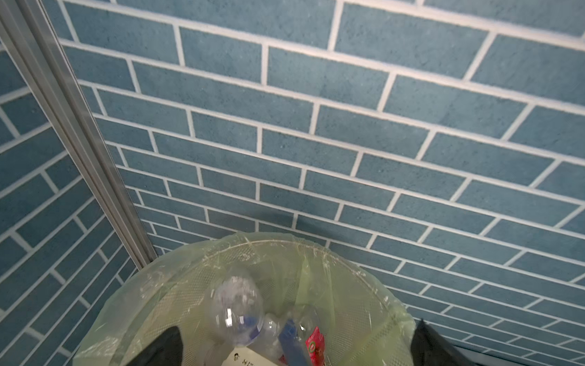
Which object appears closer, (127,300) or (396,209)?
(127,300)

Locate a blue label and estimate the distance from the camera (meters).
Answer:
(292, 342), 0.315 meters

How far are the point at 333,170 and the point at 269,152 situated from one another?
0.086m

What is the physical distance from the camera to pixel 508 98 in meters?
0.217

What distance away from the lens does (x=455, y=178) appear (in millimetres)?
273

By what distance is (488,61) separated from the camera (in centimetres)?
20.5

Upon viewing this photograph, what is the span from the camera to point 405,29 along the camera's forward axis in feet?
0.676

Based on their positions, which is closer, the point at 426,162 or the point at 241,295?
the point at 426,162

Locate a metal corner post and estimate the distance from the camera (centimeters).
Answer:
[78,134], 32.9 centimeters

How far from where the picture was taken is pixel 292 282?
0.310 meters

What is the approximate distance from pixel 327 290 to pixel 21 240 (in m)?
0.398

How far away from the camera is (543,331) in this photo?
402 millimetres

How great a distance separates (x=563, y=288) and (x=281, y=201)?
17.19 inches

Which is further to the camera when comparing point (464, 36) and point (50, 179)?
point (50, 179)

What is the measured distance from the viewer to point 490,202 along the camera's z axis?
11.00 inches

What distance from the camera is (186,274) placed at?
240 mm

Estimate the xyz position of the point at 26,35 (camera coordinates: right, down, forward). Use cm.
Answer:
(-28.1, -14.6, 26.4)

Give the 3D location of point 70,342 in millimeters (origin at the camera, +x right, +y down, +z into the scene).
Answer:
(-380, 254, 387)

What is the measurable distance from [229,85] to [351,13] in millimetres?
140
